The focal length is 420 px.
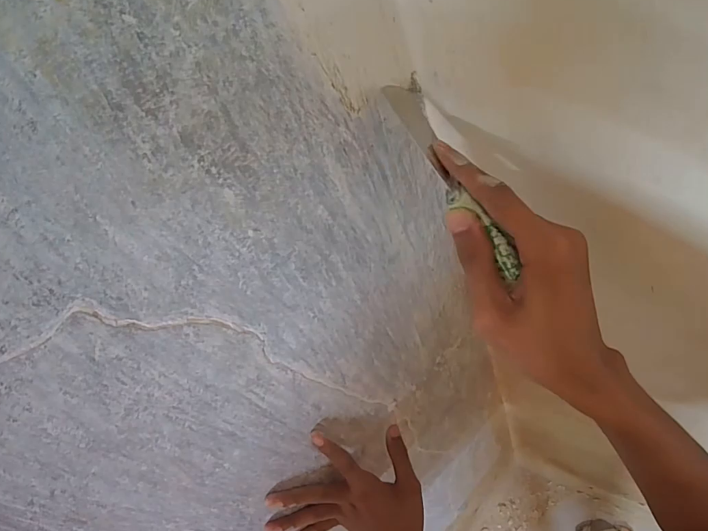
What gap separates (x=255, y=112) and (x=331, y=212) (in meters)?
0.09

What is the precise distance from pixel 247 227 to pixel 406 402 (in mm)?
303

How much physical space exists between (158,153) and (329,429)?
0.26 m

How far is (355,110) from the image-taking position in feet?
0.80

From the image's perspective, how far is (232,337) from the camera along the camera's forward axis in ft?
0.76

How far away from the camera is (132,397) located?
18.8 centimetres

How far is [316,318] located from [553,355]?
155mm

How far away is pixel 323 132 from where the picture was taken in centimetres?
23.4

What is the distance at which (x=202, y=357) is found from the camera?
218 mm

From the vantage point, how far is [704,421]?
34.1 centimetres

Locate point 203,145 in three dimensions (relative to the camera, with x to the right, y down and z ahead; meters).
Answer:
(-0.072, -0.056, 0.183)

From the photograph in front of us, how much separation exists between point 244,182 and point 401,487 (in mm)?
320

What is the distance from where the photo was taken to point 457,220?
0.780ft

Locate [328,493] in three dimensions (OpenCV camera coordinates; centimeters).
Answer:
(-3.2, 19.9, 33.6)

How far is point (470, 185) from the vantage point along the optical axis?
0.23m

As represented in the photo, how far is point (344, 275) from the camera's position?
29.2 centimetres

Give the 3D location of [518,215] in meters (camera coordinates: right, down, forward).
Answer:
(0.089, -0.029, 0.217)
